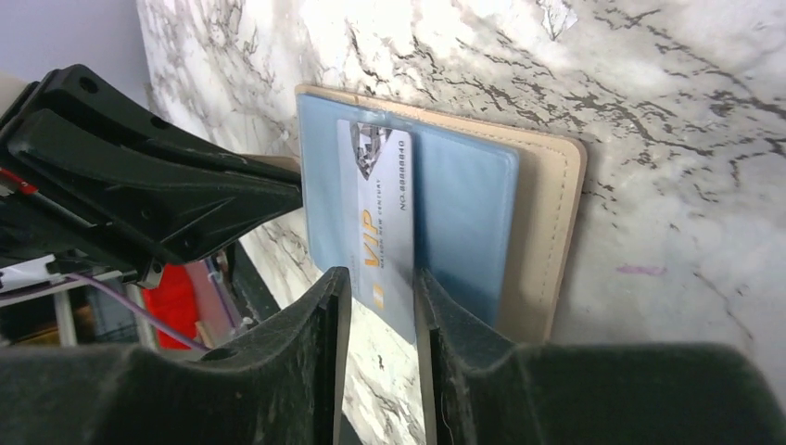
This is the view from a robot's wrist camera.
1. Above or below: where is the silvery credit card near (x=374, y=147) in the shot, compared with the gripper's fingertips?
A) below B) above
B) above
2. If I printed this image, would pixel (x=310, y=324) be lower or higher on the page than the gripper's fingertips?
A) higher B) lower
B) lower
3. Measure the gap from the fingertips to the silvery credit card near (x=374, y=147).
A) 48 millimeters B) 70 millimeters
A) 48 millimeters
